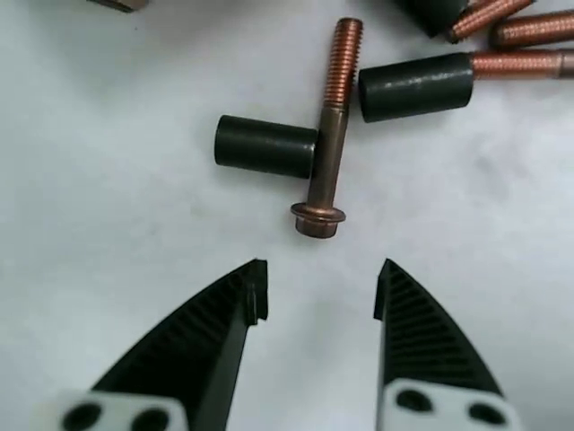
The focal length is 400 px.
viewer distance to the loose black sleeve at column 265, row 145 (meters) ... 0.140
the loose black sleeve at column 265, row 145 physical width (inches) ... 0.7
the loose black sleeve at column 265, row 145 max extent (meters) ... 0.034
